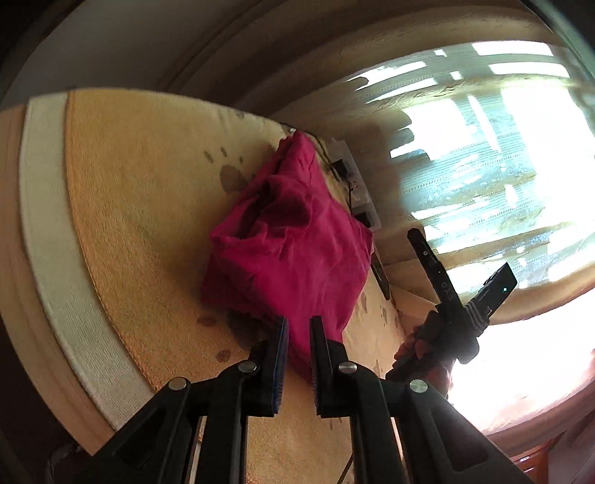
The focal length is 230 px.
How far does the yellow paw-print blanket @ column 141, row 208 sit from the crimson red garment @ column 293, row 256?
10.4 centimetres.
How far back from the spot at pixel column 119, row 233 is the crimson red garment @ column 293, row 256 along the optical axis?
7.7 centimetres.
Q: distance between the spot at pixel column 423, row 318 and the spot at pixel column 283, row 85?
80.0 centimetres.
From where this photo was taken, how far away is the yellow paw-print blanket @ column 141, row 208?
9.6 centimetres.
